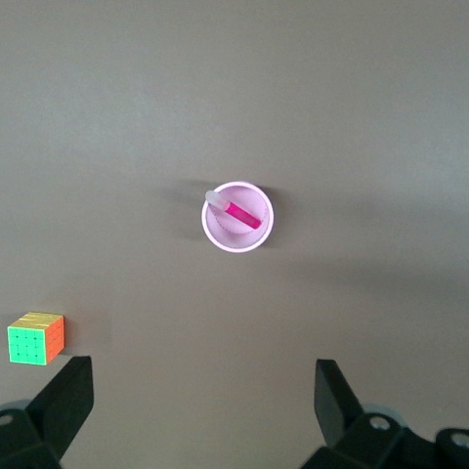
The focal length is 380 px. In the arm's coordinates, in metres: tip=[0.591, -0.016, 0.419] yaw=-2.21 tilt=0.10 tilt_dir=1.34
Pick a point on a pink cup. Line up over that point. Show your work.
Pink cup: at (230, 238)
Where the gripper would land: (245, 244)
Error right in the picture ≈ -0.019 m
Error up in the picture ≈ 0.014 m
Picture right, in the arm's axes = (cos(yaw), sin(yaw)) = (cos(-2.21), sin(-2.21)) = (-0.597, -0.803)
Picture up, in the arm's axes = (-sin(yaw), cos(yaw)) = (0.803, -0.597)
Move = error right · picture right + error up · picture up = -0.019 · (-0.597, -0.803) + 0.014 · (0.803, -0.597) = (0.023, 0.007) m
Goal = tip + move = (0.591, -0.016) + (0.023, 0.007) = (0.614, -0.009) m
Length of the move = √(0.023² + 0.007²) = 0.024 m
Already lined up (within 0.02 m)? 0.024 ≥ 0.02, so no
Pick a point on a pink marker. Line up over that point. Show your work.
Pink marker: at (215, 199)
Where the gripper would land: (245, 244)
Error right in the picture ≈ -0.031 m
Error up in the picture ≈ 0.070 m
Picture right, in the arm's axes = (cos(yaw), sin(yaw)) = (cos(-2.21), sin(-2.21)) = (-0.597, -0.803)
Picture up, in the arm's axes = (-sin(yaw), cos(yaw)) = (0.803, -0.597)
Move = error right · picture right + error up · picture up = -0.031 · (-0.597, -0.803) + 0.070 · (0.803, -0.597) = (0.075, -0.017) m
Goal = tip + move = (0.591, -0.016) + (0.075, -0.017) = (0.666, -0.033) m
Length of the move = √(0.075² + (-0.017)²) = 0.077 m
Already lined up (within 0.02 m)? 0.077 ≥ 0.02, so no
